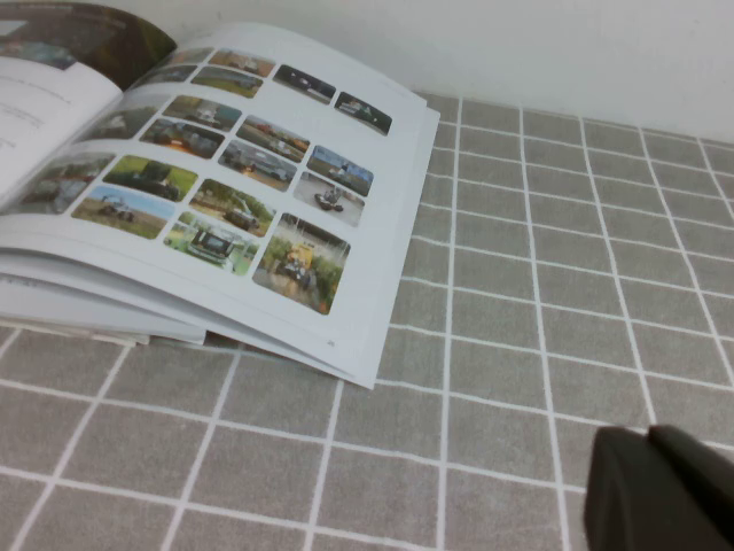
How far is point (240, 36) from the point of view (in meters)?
0.49

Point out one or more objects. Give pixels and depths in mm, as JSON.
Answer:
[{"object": "photo page", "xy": [240, 195], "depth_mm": 364}]

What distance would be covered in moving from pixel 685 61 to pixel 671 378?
0.29 meters

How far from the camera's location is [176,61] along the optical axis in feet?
1.53

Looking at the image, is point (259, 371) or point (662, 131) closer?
point (259, 371)

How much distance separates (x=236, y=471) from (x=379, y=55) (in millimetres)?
380

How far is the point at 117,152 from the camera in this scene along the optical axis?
1.202 ft

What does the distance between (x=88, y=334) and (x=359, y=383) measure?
0.12 metres

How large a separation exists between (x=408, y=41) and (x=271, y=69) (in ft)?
0.42

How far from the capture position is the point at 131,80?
0.48 meters

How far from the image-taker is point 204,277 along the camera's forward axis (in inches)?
12.48

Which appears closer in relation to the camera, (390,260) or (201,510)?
(201,510)

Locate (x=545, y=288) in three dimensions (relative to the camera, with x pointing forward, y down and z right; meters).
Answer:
(0.390, -0.001, 0.101)

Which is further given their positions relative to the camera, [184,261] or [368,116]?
[368,116]

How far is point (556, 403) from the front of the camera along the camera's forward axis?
326mm

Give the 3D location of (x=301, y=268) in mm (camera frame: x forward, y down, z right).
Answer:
(346, -11, -32)

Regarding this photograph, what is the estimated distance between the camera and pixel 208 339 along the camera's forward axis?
321 millimetres

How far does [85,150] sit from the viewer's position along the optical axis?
37.1 cm
